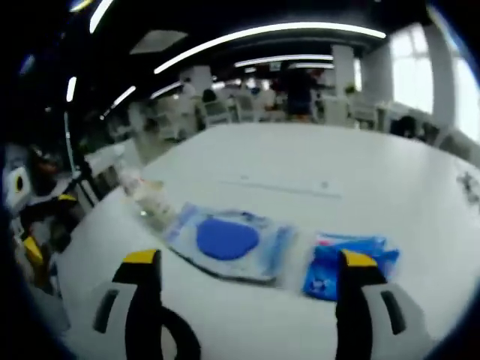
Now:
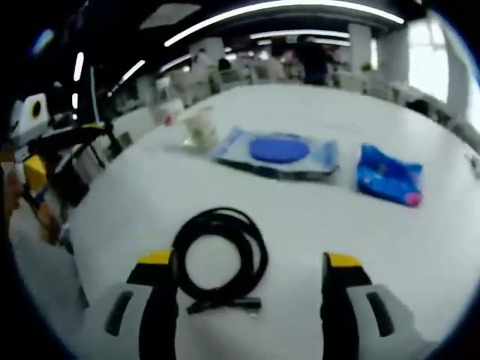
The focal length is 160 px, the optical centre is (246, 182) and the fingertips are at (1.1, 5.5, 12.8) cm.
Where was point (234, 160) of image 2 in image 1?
[179, 252]
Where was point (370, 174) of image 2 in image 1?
[323, 277]
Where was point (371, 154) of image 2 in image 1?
[327, 253]
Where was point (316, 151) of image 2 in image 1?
[267, 240]
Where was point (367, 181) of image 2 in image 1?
[318, 287]
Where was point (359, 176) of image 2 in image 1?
[309, 280]
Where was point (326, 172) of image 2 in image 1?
[267, 279]
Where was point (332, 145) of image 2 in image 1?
[286, 230]
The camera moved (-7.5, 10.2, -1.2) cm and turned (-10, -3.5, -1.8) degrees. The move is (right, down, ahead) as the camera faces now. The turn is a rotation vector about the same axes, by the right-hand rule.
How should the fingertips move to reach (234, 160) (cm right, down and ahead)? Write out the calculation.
In image 1: (179, 252)
Lens distortion: too large to triangulate
Depth: about 25.5 cm
Right of the camera = (x - centre x) * depth / focal length = (234 - 246) * 25.5 / 160 = -1.9 cm
Down from the camera = (y - centre y) * depth / focal length = (160 - 182) * 25.5 / 160 = -3.5 cm
Offset = (right, down, depth) - fingertips = (-1.9, -3.5, 25.5) - (1.1, 5.5, 12.8) = (-3.0, -9.0, 12.7) cm
If I closed now, would that point be between the fingertips? no
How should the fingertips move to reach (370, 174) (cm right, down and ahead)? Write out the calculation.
In image 1: (323, 277)
Lens distortion: too large to triangulate
Depth: about 18.0 cm
Right of the camera: about 17.9 cm
Down from the camera: about -1.2 cm
Offset = (right, down, depth) - fingertips = (17.9, -1.2, 18.0) - (1.1, 5.5, 12.8) = (16.8, -6.7, 5.2) cm
If I closed now, would that point be between the fingertips? no
